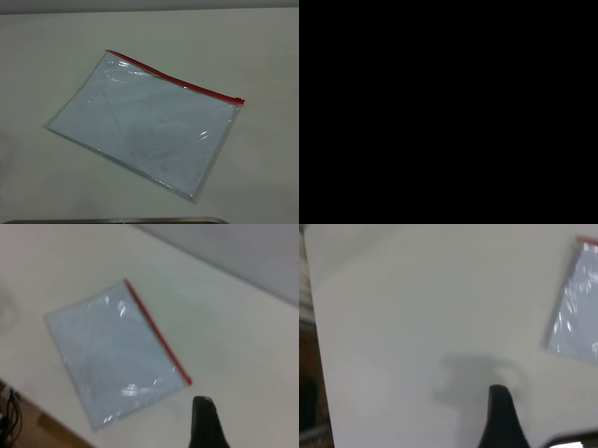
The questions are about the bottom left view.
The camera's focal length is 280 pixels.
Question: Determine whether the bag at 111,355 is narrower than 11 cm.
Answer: no

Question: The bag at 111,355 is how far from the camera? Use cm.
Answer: The scene depth at the bag at 111,355 is 66 cm.

